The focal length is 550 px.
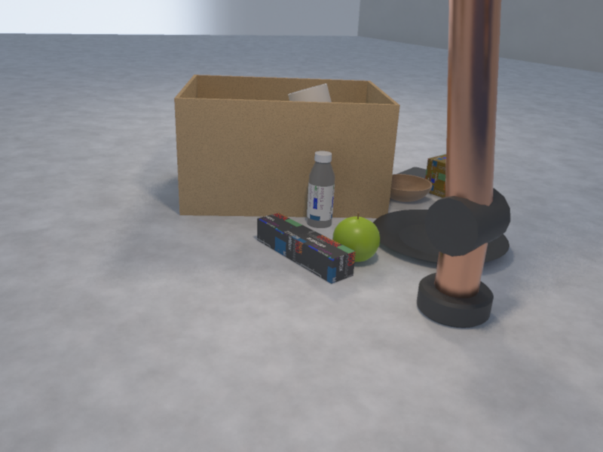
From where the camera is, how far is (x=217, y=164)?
100.5cm

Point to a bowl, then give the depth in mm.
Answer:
(408, 184), 1216 mm

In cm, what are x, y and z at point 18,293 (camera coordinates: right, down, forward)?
(-39.0, 9.3, 75.4)

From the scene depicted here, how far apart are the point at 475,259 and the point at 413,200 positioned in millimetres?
453

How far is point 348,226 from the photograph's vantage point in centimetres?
85.7

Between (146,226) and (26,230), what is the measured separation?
0.659 ft

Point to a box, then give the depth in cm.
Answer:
(306, 247), 84.2 cm

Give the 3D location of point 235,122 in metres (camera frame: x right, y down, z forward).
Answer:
(-0.118, -0.185, 0.977)

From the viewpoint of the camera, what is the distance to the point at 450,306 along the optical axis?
70.9 cm

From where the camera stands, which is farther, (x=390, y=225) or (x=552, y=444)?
(x=390, y=225)

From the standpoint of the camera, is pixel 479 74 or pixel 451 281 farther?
pixel 451 281

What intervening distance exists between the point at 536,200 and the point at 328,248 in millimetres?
610

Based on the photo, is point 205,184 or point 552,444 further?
point 205,184

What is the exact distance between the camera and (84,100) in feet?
6.66

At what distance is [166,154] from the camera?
1414 millimetres

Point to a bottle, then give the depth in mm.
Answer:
[321,191], 982 mm

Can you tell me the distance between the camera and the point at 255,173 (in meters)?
1.02

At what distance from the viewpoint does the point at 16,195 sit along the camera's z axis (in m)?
1.10

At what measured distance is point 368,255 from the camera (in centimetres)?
86.2

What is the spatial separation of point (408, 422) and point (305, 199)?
1.824 feet
